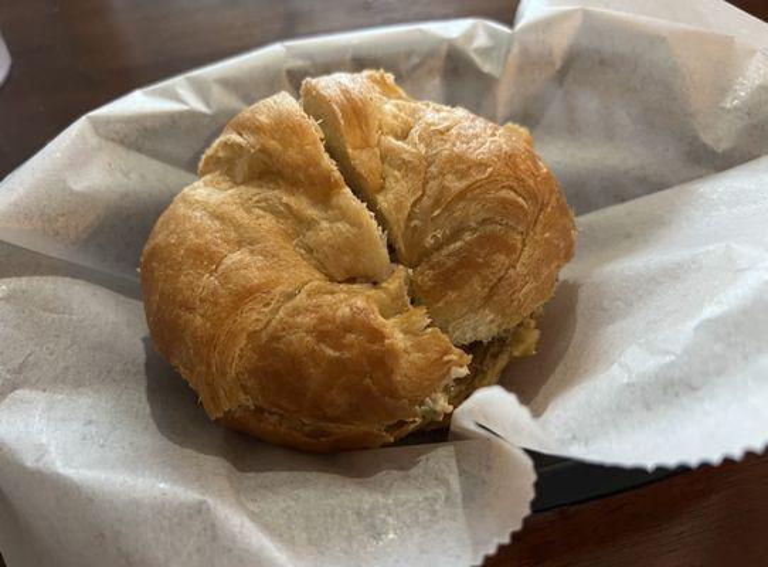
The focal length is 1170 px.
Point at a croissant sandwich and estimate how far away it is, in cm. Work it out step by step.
Location: (353, 262)
Endpoints: (153, 339), (557, 186)
Apparent size = sqrt((557 - 153)**2 + (339 - 186)**2) = 432 px
Physical size ~ 13.5 cm
Depth = focal length * physical size / apparent size = 1170 * 13.5 / 432 = 36.6 cm
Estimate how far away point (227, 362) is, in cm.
34.8
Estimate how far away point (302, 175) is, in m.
0.368
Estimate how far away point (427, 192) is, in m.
0.366
